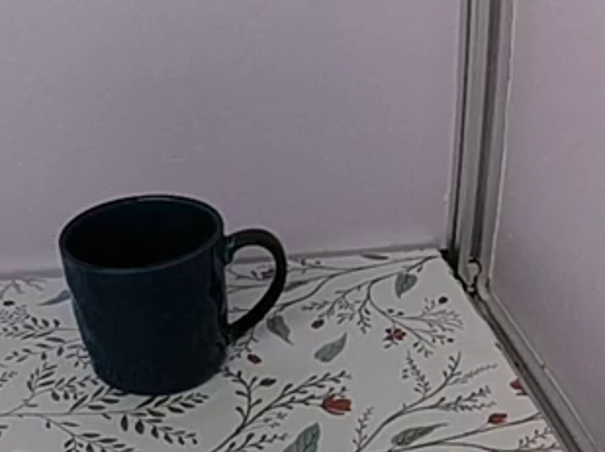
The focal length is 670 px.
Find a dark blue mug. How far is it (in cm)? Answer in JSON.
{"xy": [145, 292], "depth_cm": 31.8}
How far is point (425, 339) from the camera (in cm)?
40.0
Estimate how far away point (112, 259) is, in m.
0.38
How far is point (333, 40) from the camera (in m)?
0.47
